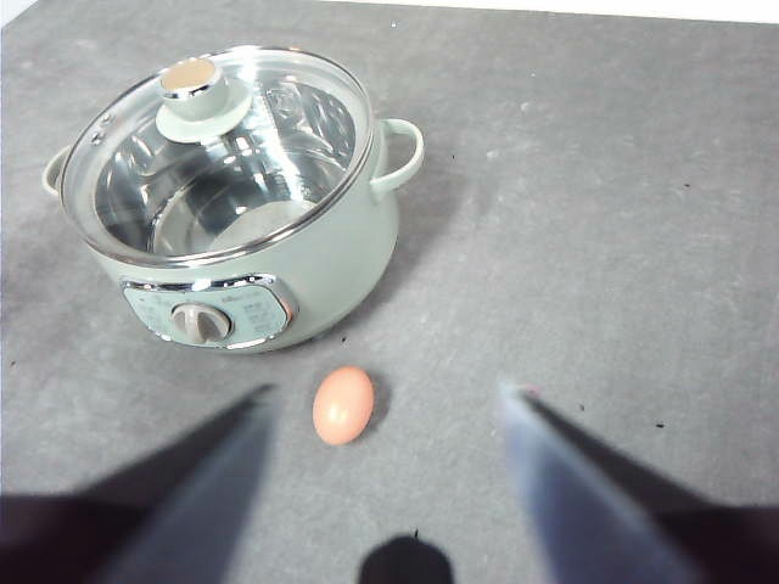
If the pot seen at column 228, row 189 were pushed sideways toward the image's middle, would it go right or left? right
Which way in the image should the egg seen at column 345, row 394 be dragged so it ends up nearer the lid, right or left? left
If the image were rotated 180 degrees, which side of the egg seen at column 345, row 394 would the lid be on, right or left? right
